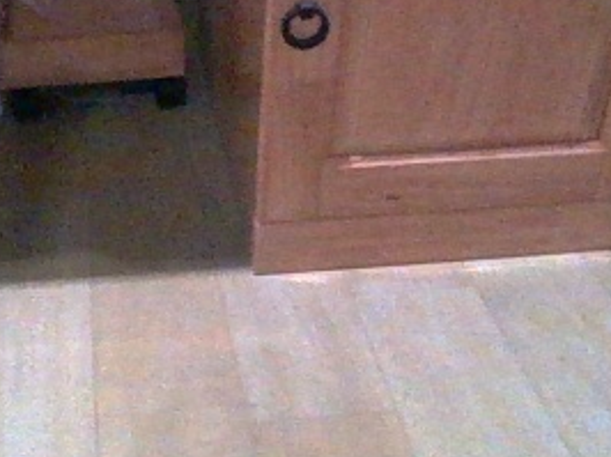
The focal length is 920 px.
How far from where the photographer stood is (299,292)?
3.084 feet

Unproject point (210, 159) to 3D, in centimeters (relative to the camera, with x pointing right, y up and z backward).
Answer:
(-11.8, 8.5, -112.0)

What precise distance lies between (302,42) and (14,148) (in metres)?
0.481

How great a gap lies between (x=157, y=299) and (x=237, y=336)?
3.72 inches

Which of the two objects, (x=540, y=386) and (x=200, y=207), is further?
(x=200, y=207)

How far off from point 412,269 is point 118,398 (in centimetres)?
33.3

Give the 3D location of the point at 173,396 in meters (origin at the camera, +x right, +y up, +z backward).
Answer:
(-0.119, -0.148, -0.824)

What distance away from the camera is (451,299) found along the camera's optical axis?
37.14 inches

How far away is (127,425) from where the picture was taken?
2.605 feet

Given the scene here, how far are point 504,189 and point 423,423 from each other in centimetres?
27.5

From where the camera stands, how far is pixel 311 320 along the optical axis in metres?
0.909

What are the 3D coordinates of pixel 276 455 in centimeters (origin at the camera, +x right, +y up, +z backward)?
(-2.6, -18.6, -78.4)

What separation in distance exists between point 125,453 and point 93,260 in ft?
0.837

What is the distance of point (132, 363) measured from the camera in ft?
2.795

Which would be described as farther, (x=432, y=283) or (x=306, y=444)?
(x=432, y=283)

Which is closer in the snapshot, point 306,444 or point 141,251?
point 306,444

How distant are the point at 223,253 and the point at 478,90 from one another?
0.310m

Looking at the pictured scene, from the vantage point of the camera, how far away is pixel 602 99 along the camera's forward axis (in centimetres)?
92.8

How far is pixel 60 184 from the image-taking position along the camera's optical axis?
3.493ft

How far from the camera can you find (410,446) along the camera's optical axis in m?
0.801

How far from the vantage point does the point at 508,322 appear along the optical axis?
92.3cm
